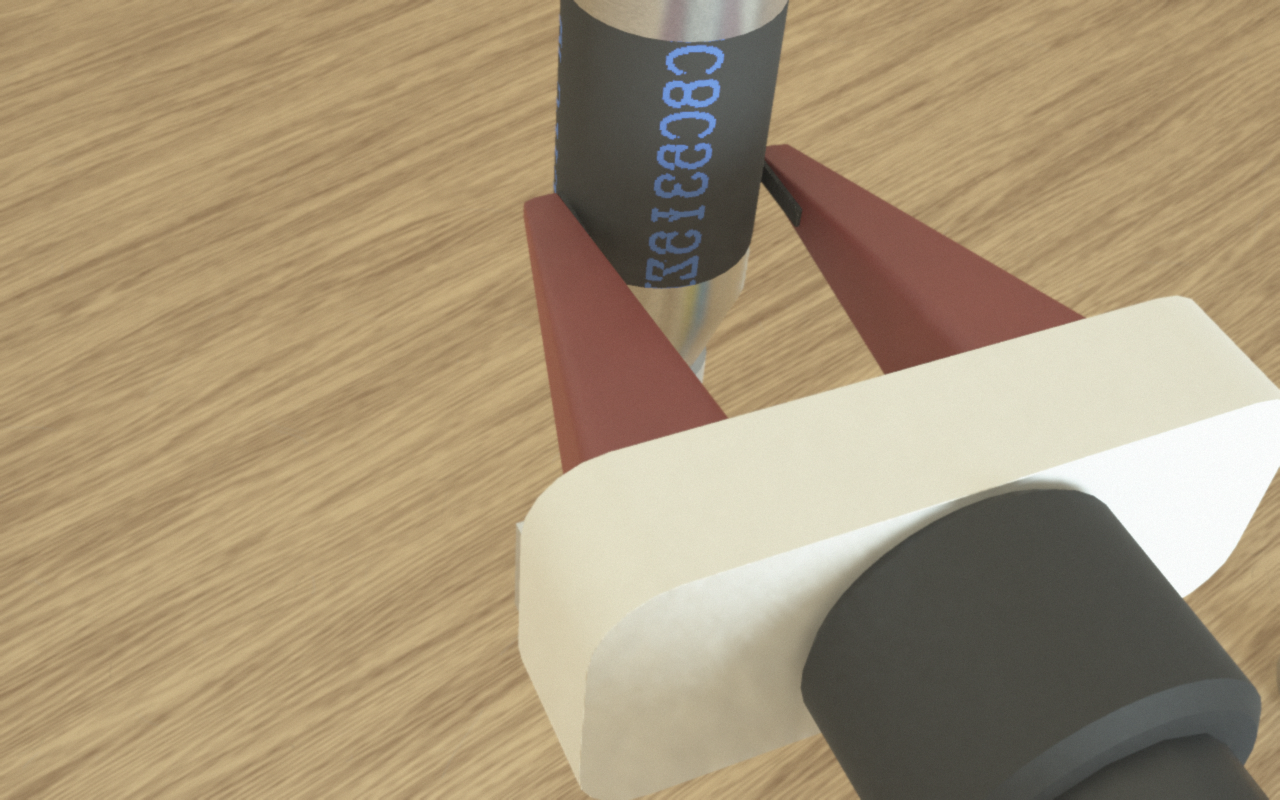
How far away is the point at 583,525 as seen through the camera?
0.226 m

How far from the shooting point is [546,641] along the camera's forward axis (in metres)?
0.239

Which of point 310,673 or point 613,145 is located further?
point 310,673

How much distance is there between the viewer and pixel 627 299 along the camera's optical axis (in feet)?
0.932

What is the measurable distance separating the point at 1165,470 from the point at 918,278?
2.38 inches

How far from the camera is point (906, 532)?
23.1cm

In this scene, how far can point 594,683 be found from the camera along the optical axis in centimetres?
22.5

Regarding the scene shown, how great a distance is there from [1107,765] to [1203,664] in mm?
20

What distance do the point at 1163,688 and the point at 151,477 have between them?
1.908ft

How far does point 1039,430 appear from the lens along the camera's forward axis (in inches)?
9.50

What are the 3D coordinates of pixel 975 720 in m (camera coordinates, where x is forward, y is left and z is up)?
(0.213, -0.045, -0.043)

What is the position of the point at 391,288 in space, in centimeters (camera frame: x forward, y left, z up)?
(79.9, 12.6, 5.7)

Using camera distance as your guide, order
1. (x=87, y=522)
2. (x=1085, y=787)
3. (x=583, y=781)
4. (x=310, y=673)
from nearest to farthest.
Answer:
(x=1085, y=787)
(x=583, y=781)
(x=310, y=673)
(x=87, y=522)

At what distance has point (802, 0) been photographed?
0.981m

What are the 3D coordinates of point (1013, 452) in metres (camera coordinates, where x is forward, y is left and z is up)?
(0.238, -0.057, -0.008)

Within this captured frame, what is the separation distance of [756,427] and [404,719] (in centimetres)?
42.3

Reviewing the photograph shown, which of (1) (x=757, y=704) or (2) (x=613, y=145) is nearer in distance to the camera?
(1) (x=757, y=704)

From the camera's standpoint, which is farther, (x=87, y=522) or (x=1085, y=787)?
(x=87, y=522)

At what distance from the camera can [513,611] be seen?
662 millimetres

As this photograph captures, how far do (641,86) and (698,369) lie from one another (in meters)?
0.088

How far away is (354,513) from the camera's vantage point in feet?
2.291

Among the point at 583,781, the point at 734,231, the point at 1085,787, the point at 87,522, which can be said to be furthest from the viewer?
the point at 87,522

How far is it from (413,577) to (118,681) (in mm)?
126
